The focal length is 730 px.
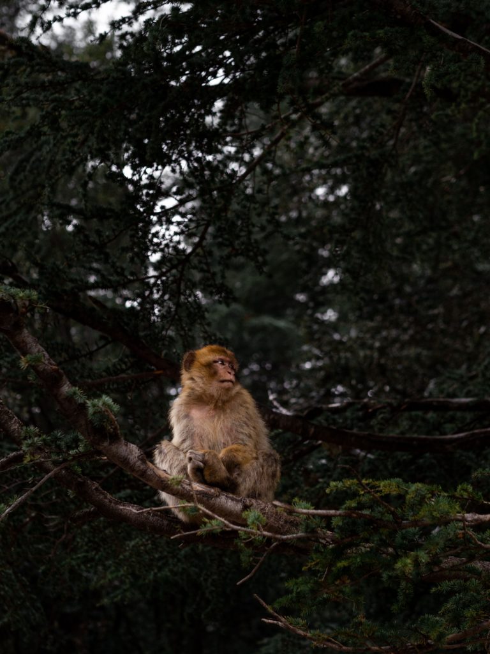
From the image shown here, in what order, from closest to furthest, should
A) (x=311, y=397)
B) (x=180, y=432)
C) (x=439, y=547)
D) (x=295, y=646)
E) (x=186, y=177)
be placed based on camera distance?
(x=439, y=547), (x=180, y=432), (x=186, y=177), (x=295, y=646), (x=311, y=397)

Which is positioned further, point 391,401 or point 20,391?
point 20,391

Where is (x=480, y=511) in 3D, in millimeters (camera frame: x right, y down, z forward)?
(1869, 1459, 5797)

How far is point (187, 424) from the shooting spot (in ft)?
16.0

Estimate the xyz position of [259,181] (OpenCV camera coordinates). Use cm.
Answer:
(14, -140, 706)

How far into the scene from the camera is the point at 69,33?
12758 mm

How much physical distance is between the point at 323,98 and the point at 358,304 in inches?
97.3

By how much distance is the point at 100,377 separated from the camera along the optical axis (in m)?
5.64

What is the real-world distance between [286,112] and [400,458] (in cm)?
409

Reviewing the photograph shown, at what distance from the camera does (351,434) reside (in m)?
5.71

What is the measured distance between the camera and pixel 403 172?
26.1 feet

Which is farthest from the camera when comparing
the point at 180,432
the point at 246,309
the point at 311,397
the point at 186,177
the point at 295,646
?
the point at 246,309

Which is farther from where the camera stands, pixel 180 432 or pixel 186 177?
pixel 186 177

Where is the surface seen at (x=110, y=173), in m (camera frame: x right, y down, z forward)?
(-0.95, -1.08, 5.16)

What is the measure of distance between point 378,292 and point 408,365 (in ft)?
3.78

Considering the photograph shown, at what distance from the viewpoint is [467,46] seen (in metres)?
4.37

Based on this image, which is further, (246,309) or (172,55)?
(246,309)

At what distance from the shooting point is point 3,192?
6.46 metres

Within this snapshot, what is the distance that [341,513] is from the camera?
3.15 meters

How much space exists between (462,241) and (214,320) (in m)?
4.01

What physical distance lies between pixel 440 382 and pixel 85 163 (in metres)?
4.51

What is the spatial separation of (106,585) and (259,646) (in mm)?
3633

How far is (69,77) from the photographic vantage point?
17.4 feet
